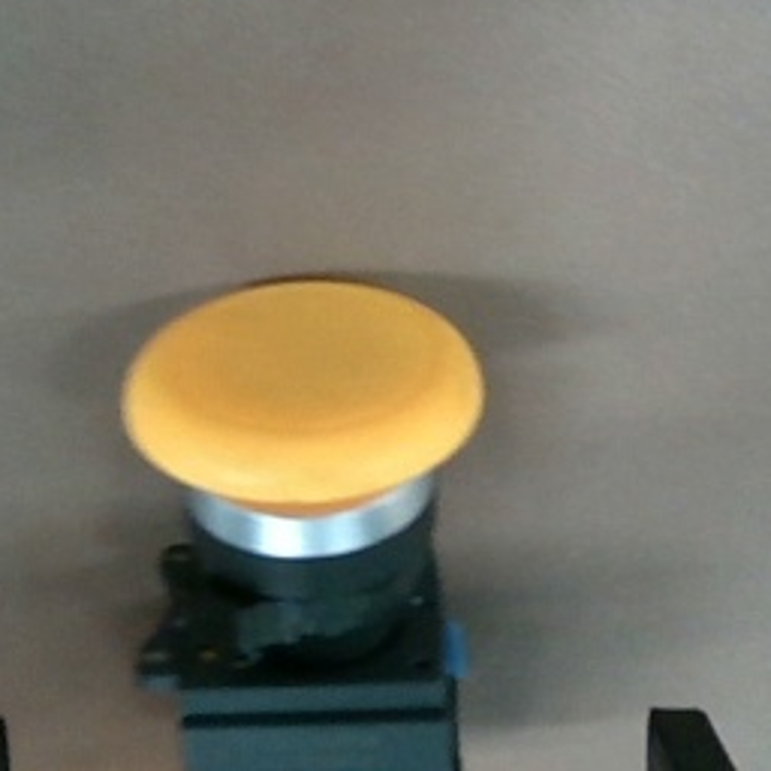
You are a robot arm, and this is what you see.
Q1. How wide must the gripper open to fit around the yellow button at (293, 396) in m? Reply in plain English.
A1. The yellow button at (293, 396): about 0.039 m.

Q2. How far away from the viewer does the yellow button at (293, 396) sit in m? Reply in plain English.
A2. Depth: 0.127 m.

